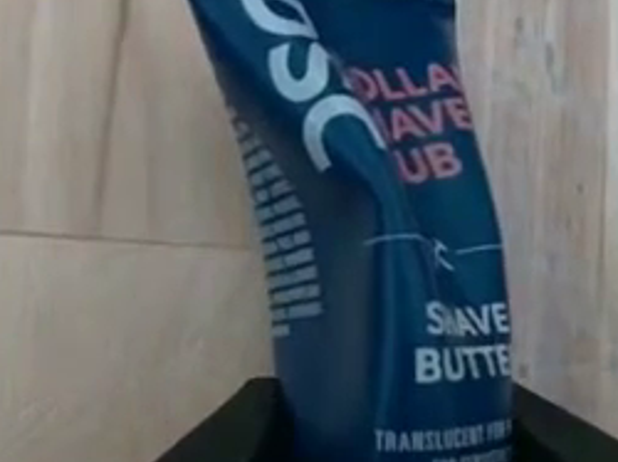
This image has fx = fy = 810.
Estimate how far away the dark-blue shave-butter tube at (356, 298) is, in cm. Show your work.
Actual size ≈ 2.5 cm
Edge pixels: (273, 310), (504, 278)
Size in pixels = √((504 − 273)² + (310 − 278)²) = 233 px
Distance from the camera = focal length × actual size ÷ size in pixels = 810 × 2.5 ÷ 233 = 8.7 cm
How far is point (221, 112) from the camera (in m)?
0.112
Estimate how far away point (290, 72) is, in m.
0.084
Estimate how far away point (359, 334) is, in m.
0.081
